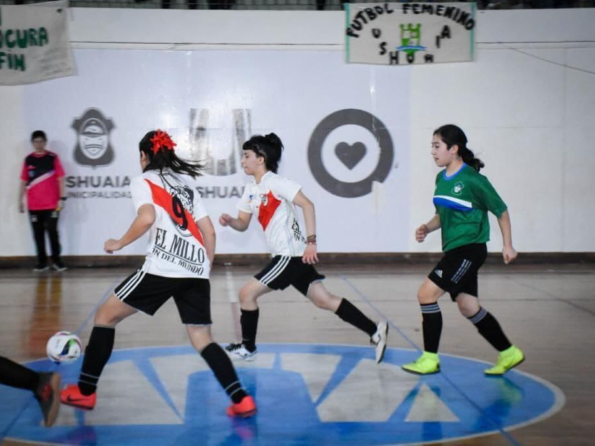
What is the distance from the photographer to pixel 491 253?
13877 mm

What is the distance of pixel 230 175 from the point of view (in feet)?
44.0

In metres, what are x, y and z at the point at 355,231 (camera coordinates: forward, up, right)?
(13.71, -0.14, 1.00)

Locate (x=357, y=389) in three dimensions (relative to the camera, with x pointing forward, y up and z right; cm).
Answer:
(579, -120, 43)

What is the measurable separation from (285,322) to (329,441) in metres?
3.86

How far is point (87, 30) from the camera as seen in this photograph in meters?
13.1

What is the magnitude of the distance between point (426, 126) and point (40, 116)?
6.42m

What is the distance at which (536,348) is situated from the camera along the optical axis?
7301mm

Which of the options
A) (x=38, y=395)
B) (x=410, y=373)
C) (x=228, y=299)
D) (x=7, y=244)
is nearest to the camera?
(x=38, y=395)

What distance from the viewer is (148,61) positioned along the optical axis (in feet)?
43.3

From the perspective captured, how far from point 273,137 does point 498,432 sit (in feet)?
9.83

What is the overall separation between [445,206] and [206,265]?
205 centimetres

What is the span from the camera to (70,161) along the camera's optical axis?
519 inches

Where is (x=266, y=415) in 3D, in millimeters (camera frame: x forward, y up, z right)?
(5134, -1237, -202)

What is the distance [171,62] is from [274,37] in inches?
69.3

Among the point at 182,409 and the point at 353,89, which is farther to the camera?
the point at 353,89

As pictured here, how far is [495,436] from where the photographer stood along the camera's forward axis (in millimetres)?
4740

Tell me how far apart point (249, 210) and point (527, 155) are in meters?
8.31

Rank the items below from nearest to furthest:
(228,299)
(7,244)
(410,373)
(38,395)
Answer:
(38,395) → (410,373) → (228,299) → (7,244)

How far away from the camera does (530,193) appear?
1378cm

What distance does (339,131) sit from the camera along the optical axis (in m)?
13.5

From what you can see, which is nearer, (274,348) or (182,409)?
(182,409)

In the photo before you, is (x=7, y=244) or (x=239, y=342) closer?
(x=239, y=342)
